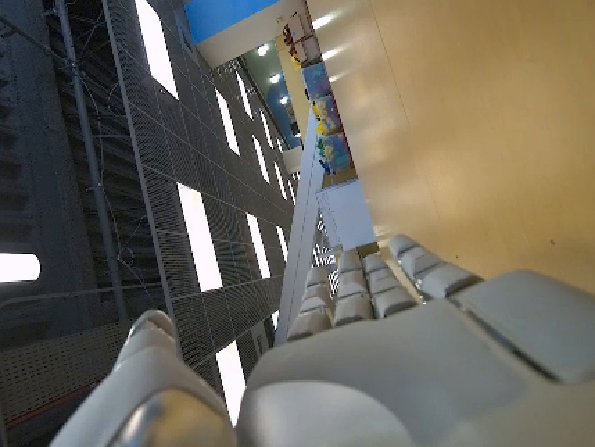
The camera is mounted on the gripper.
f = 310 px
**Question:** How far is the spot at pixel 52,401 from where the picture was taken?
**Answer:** 164.5 centimetres

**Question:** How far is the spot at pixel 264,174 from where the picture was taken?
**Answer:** 587.3 centimetres

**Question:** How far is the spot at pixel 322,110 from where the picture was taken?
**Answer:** 463.7 centimetres

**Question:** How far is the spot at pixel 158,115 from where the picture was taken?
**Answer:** 342.7 centimetres

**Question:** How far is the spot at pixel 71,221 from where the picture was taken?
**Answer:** 276.3 centimetres

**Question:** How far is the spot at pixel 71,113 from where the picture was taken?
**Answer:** 323.0 centimetres

